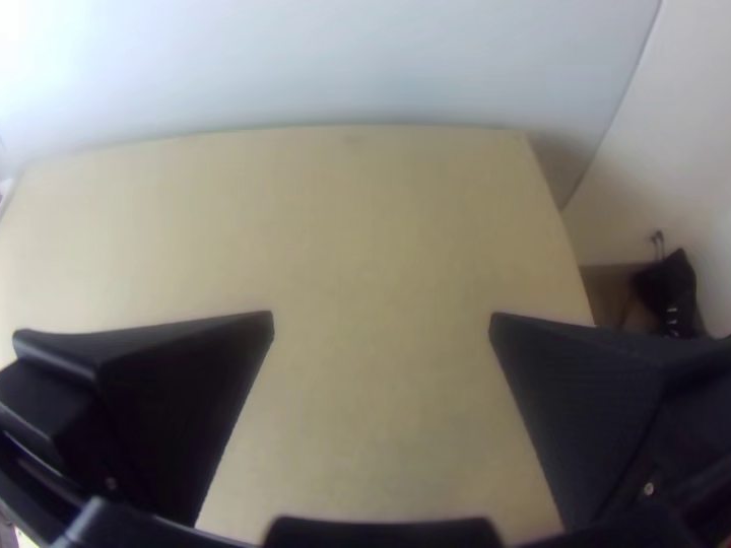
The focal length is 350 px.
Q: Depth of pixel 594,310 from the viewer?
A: 1240 millimeters
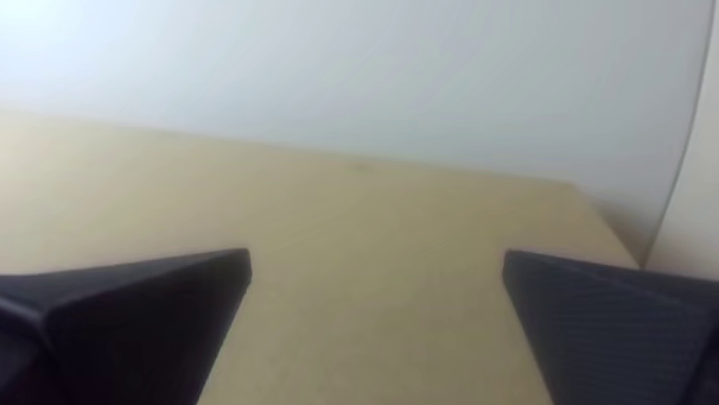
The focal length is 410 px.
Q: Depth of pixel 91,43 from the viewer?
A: 648 millimeters
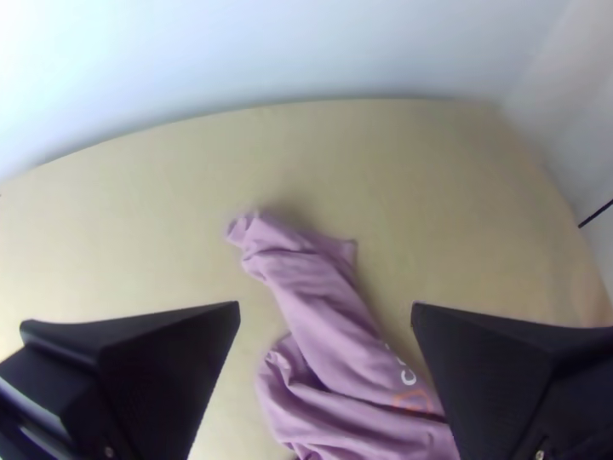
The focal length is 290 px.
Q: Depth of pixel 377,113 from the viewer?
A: 524 millimeters
